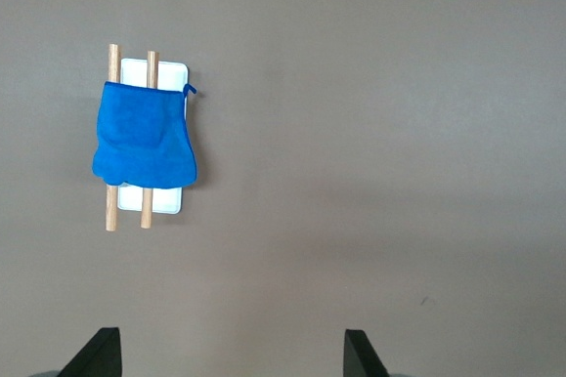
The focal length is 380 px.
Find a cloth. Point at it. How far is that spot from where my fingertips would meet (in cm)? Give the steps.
Where the fingertips would meet: pixel (232, 352), depth ≈ 16.4 cm
Cloth: pixel (143, 150), depth ≈ 50.7 cm
Forward = object depth - fingertip depth = 50.7 - 16.4 = 34.3 cm
Right of the fingertips ≈ -14.1 cm
Down from the fingertips ≈ -14.1 cm
Total distance = √(forward² + right² + down²) = √(34.3² + (-14.1)² + (-14.1)²) = 39.7 cm
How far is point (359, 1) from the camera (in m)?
0.584
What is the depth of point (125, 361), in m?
0.696
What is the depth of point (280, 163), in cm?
63.1
